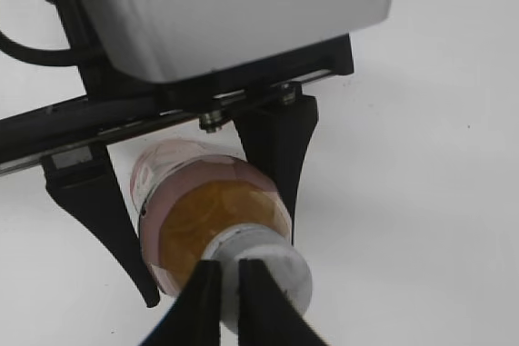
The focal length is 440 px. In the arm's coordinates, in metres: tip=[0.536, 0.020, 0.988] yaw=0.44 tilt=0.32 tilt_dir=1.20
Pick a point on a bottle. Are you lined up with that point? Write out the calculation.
Bottle: pixel (207, 213)
Where the gripper would land: (158, 179)
Error right in the image ~ 0.000 m
Error up in the image ~ 0.016 m (measured in the arm's xy plane; from this camera angle, the point appears below the landing spot)
Image right, in the arm's axes = (cos(yaw), sin(yaw)) = (cos(0.44), sin(0.44)) = (0.905, 0.426)
Image up, in the arm's axes = (-sin(yaw), cos(yaw)) = (-0.426, 0.905)
Move = error right * image right + error up * image up = 0.000 * (0.905, 0.426) + 0.016 * (-0.426, 0.905) = (-0.007, 0.014) m
Goal = tip + move = (0.536, 0.020) + (-0.007, 0.014) = (0.529, 0.034) m
Length of the move = sqrt((-0.007)**2 + 0.014**2) = 0.016 m
Lined up (within 0.02 m)? 0.016 < 0.02, so yes
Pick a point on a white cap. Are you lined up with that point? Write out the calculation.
White cap: pixel (287, 269)
Where the gripper would land: (158, 179)
Error right in the image ~ 0.013 m
Error up in the image ~ 0.008 m (measured in the arm's xy plane; from this camera angle, the point appears below the landing spot)
Image right, in the arm's axes = (cos(yaw), sin(yaw)) = (cos(0.44), sin(0.44)) = (0.905, 0.426)
Image up, in the arm's axes = (-sin(yaw), cos(yaw)) = (-0.426, 0.905)
Move = error right * image right + error up * image up = 0.013 * (0.905, 0.426) + 0.008 * (-0.426, 0.905) = (0.008, 0.013) m
Goal = tip + move = (0.536, 0.020) + (0.008, 0.013) = (0.544, 0.033) m
Length of the move = sqrt(0.008**2 + 0.013**2) = 0.015 m
Lined up (within 0.02 m)? 0.015 < 0.02, so yes
